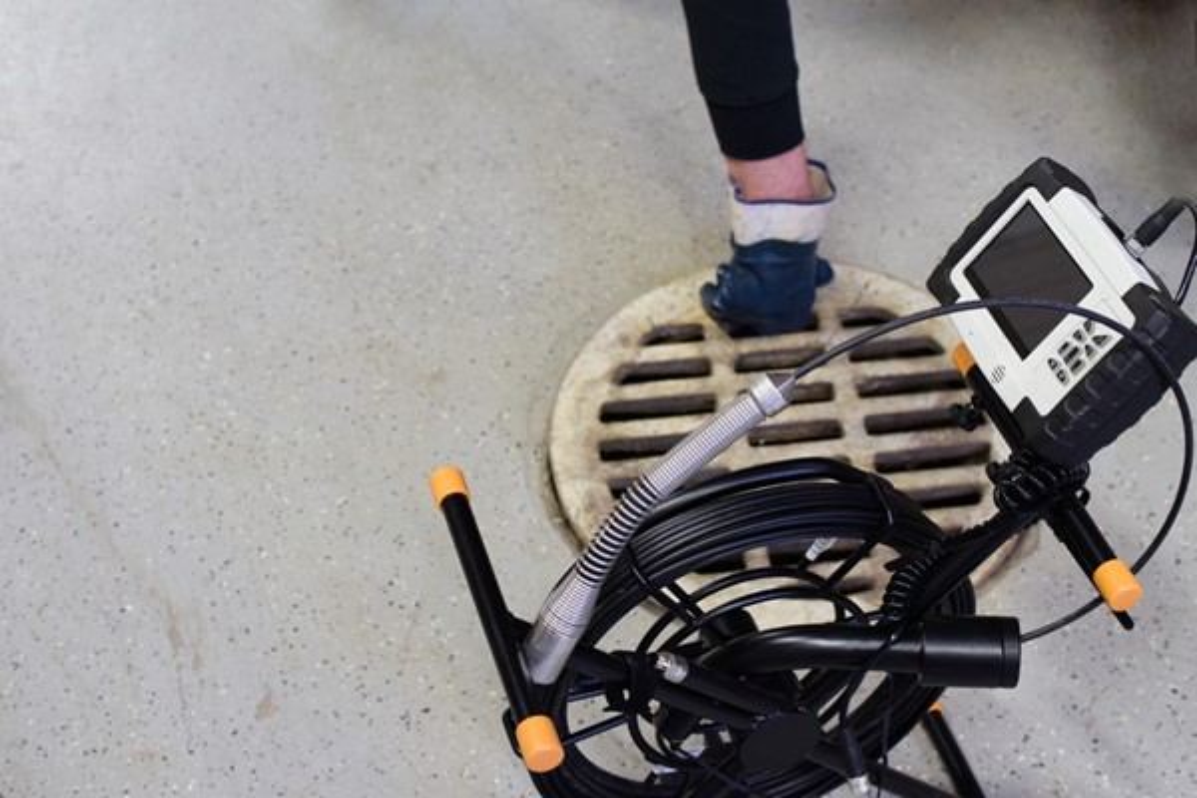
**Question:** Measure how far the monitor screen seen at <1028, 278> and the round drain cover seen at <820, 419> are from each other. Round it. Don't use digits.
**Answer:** Two feet.

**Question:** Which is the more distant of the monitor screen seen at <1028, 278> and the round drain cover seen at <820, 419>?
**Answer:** The round drain cover.

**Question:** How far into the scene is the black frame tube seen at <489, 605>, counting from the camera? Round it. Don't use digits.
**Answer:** Six feet.

